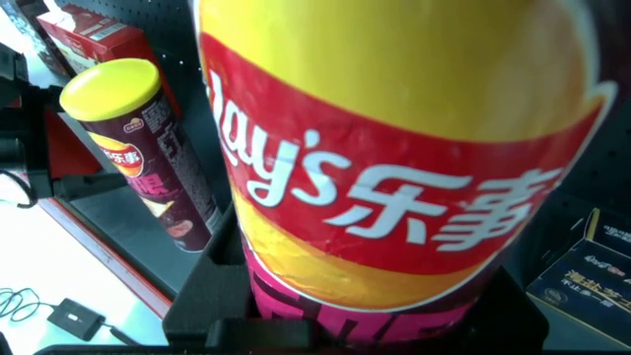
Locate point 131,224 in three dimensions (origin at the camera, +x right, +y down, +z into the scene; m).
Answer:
(-0.241, 0.062, 0.425)

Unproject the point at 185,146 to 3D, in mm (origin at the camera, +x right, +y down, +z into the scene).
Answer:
(-117, -29, 294)

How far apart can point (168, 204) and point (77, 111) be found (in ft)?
0.371

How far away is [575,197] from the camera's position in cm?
32.4

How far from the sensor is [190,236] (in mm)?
348

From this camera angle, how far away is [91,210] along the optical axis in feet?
1.458

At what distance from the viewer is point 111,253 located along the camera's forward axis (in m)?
0.395

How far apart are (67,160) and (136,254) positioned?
182mm

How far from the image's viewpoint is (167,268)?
379 mm

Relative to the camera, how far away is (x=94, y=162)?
0.485 m

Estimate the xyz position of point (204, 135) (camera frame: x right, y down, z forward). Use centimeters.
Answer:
(-18.2, -7.0, 53.9)

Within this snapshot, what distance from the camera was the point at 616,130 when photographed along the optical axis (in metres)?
0.268

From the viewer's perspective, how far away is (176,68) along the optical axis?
0.637 m

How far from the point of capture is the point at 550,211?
34.8 centimetres
